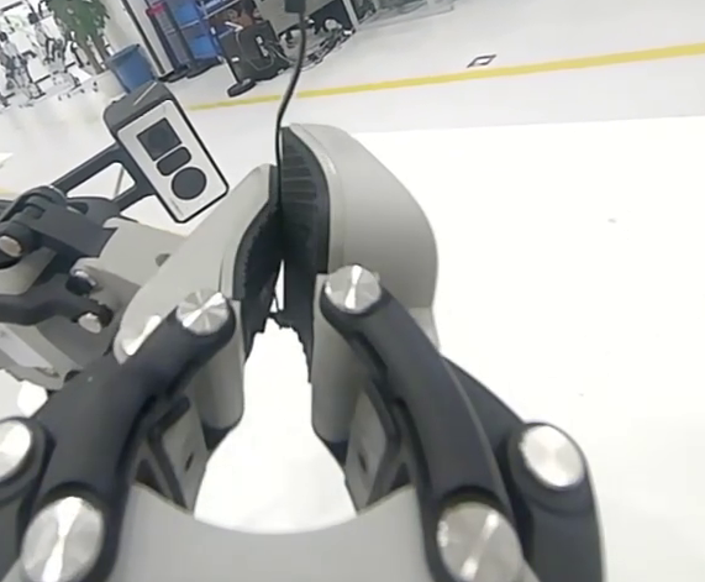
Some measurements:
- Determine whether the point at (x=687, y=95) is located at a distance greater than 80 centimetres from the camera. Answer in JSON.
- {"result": true}
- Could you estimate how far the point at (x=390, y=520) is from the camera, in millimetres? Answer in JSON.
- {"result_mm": 71}
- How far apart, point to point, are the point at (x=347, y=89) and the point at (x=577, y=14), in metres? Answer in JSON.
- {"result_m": 1.273}
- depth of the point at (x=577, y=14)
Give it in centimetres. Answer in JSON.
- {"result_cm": 274.5}
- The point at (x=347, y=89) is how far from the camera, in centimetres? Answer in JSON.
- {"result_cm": 312.7}
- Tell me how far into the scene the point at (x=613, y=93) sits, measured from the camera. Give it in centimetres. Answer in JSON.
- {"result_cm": 208.1}
